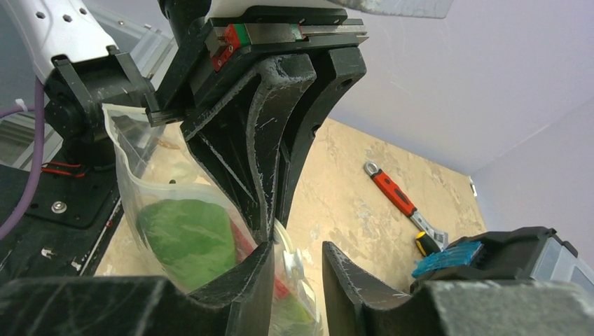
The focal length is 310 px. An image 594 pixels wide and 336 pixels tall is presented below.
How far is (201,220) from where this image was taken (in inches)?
8.29

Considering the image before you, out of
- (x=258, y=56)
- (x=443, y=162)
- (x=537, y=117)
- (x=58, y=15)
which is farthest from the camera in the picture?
(x=443, y=162)

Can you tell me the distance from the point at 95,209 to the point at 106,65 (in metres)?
0.164

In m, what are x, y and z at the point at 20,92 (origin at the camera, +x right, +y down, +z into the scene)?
(-0.356, -0.101, 0.380)

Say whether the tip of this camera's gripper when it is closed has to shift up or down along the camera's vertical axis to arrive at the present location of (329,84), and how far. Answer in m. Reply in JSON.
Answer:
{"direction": "up", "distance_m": 0.071}

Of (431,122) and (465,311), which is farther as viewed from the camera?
(431,122)

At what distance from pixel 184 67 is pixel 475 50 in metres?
0.592

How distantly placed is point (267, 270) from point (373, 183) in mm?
523

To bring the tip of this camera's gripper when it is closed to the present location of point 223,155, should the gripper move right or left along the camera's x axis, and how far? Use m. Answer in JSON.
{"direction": "left", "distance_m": 0.040}

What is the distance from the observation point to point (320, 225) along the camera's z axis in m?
0.490

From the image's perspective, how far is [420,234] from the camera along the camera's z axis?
1.809 feet

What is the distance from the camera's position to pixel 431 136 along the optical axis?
71.5 centimetres

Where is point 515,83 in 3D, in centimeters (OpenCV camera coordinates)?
(42.5, -17.6, 60.0)

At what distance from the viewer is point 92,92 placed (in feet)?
0.904

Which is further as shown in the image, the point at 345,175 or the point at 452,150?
the point at 452,150

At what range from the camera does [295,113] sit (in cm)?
14.2

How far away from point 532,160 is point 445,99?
0.256 meters

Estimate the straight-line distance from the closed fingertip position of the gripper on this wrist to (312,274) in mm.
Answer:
309

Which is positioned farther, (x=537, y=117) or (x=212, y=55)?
(x=537, y=117)

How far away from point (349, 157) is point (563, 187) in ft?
1.420

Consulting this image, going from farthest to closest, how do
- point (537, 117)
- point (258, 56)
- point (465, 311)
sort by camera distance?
point (537, 117)
point (258, 56)
point (465, 311)

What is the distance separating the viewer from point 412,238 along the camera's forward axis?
566mm

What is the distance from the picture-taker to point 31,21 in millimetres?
261

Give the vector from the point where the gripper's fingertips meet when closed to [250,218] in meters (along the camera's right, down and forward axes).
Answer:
(-0.029, -0.008, 0.036)

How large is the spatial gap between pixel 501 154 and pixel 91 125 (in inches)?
32.88

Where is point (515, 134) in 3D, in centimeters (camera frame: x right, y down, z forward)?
(49.6, -8.6, 69.9)

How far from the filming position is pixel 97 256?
12.97 inches
